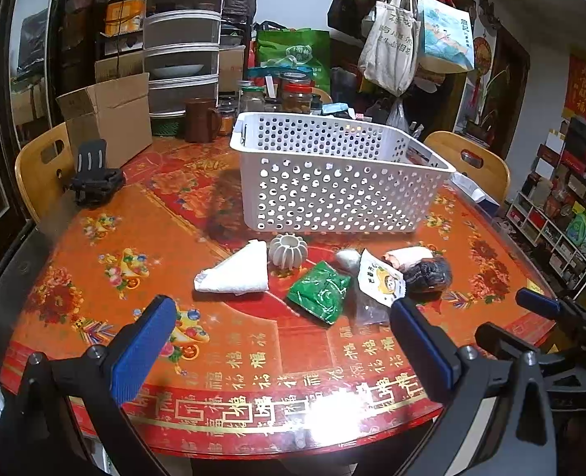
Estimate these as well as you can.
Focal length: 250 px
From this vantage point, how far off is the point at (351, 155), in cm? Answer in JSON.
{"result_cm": 47.1}
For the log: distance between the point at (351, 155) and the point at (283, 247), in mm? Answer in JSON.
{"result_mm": 289}
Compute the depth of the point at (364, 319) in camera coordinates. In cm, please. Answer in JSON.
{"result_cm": 24.5}
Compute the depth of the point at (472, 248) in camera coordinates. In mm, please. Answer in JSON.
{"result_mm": 369}
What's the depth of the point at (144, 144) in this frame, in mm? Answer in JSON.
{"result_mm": 532}
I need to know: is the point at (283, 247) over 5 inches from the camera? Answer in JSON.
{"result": true}
